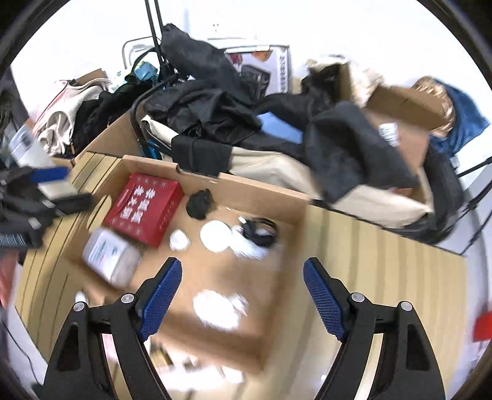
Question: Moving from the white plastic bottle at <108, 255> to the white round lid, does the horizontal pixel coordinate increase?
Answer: yes

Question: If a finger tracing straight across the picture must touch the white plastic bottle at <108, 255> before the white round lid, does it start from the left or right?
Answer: left

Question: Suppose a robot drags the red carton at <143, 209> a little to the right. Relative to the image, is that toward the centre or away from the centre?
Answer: toward the centre

